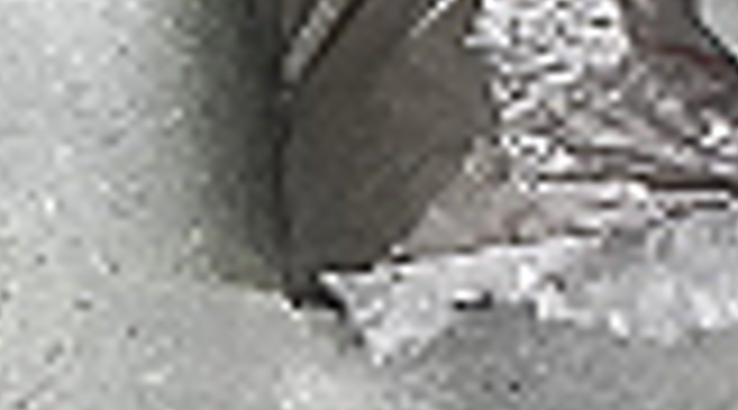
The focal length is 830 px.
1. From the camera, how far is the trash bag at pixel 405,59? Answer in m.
0.393 metres
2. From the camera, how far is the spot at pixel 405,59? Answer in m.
0.393 metres
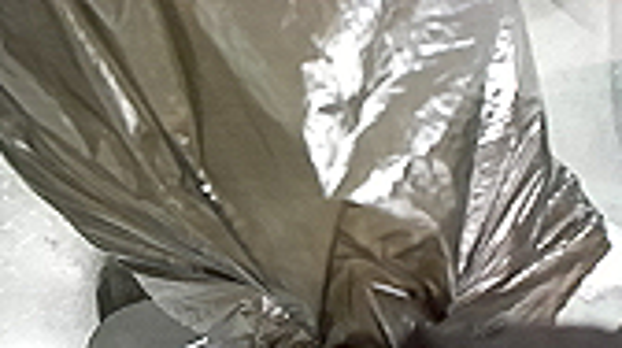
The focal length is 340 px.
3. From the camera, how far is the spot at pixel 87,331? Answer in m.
0.545 metres
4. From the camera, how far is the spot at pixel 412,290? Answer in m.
0.132 metres
